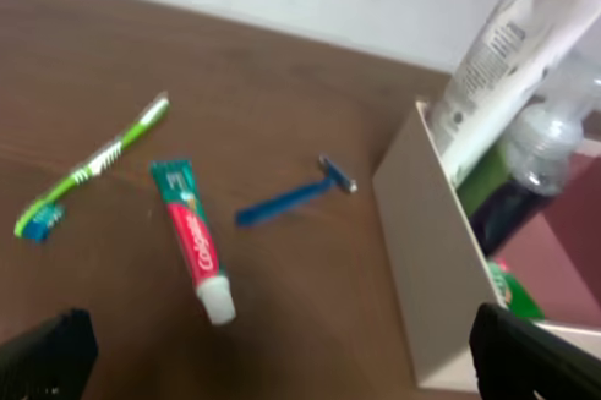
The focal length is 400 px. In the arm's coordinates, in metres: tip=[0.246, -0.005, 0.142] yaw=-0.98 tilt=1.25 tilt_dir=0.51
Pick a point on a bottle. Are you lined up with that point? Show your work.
Bottle: at (517, 180)
Where the gripper would land if it went straight down: below the image
Error right in the image: about 0.189 m
Error up in the image: about 0.154 m
Image right, in the arm's axes = (cos(yaw), sin(yaw)) = (cos(-0.98), sin(-0.98)) = (0.557, -0.830)
Image up, in the arm's axes = (-sin(yaw), cos(yaw)) = (0.830, 0.557)
Move = error right * image right + error up * image up = 0.189 * (0.557, -0.830) + 0.154 * (0.830, 0.557) = (0.233, -0.071) m
New position = tip + move = (0.246, -0.005) + (0.233, -0.071) = (0.479, -0.076) m
Distance to move = sqrt(0.233^2 + (-0.071)^2) = 0.244 m
Lined up (within 0.02 m)? 0.244 >= 0.02, so no
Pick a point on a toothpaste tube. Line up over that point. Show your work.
Toothpaste tube: at (174, 174)
Where the gripper would land if it went straight down: below the image
Error right in the image: about -0.045 m
Error up in the image: about 0.183 m
Image right, in the arm's axes = (cos(yaw), sin(yaw)) = (cos(-0.98), sin(-0.98)) = (0.557, -0.830)
Image up, in the arm's axes = (-sin(yaw), cos(yaw)) = (0.830, 0.557)
Move = error right * image right + error up * image up = -0.045 * (0.557, -0.830) + 0.183 * (0.830, 0.557) = (0.127, 0.139) m
New position = tip + move = (0.246, -0.005) + (0.127, 0.139) = (0.373, 0.134) m
Distance to move = sqrt(0.127^2 + 0.139^2) = 0.188 m
Already lined up (within 0.02 m)? 0.188 >= 0.02, so no
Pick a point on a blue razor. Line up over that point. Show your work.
Blue razor: at (263, 211)
Where the gripper would land if it went straight down: below the image
Error right in the image: about 0.029 m
Error up in the image: about 0.165 m
Image right, in the arm's axes = (cos(yaw), sin(yaw)) = (cos(-0.98), sin(-0.98)) = (0.557, -0.830)
Image up, in the arm's axes = (-sin(yaw), cos(yaw)) = (0.830, 0.557)
Move = error right * image right + error up * image up = 0.029 * (0.557, -0.830) + 0.165 * (0.830, 0.557) = (0.153, 0.068) m
New position = tip + move = (0.246, -0.005) + (0.153, 0.068) = (0.399, 0.063) m
Distance to move = sqrt(0.153^2 + 0.068^2) = 0.167 m
Already lined up (within 0.02 m)? 0.167 >= 0.02, so no
